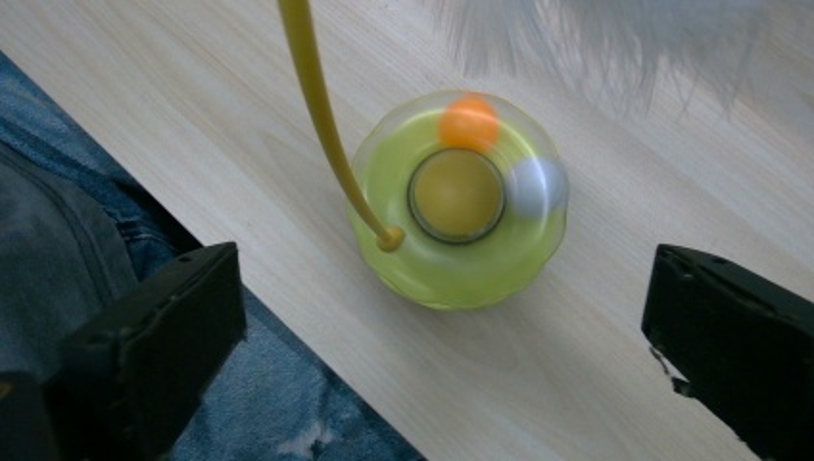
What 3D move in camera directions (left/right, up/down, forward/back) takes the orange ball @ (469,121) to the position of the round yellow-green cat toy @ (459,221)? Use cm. Left by 0.4cm / down by 3.9cm / back by 0.4cm.
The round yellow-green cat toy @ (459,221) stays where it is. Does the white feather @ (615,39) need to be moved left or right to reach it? Left.
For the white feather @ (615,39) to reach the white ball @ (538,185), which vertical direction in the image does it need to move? Down.
